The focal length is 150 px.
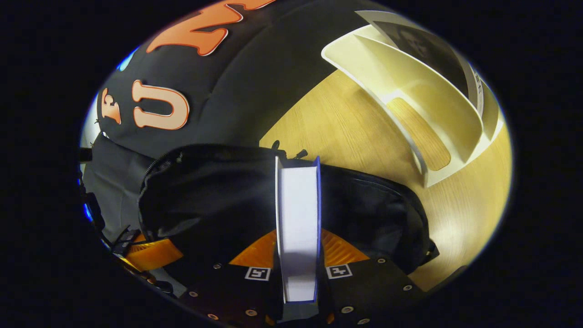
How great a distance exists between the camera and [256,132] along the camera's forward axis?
0.686m

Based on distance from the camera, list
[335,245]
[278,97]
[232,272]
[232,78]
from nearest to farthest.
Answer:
[232,272] → [335,245] → [232,78] → [278,97]

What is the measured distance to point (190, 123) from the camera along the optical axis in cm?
50.0

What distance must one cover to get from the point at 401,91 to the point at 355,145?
6.90 inches

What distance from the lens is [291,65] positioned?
0.365 m

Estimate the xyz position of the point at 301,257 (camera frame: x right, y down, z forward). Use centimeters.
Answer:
(0.8, 8.9, 10.7)

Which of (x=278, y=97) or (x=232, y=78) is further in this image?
(x=278, y=97)

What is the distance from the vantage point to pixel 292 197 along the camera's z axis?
12.2 cm

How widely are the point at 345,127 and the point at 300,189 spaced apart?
257 millimetres

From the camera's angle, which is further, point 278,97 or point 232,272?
point 278,97

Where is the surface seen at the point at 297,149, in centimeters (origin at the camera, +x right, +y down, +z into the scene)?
(1.5, -6.5, 45.1)

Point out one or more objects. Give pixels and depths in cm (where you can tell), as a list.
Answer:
- blue-covered book (298, 228): 11.5 cm
- bookshelf (423, 114)

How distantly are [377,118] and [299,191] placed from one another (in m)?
0.256

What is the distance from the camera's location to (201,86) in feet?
1.148

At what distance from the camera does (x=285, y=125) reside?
564 millimetres

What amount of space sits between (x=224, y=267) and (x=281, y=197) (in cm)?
7.9

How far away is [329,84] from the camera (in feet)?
1.321

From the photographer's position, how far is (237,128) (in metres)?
0.622
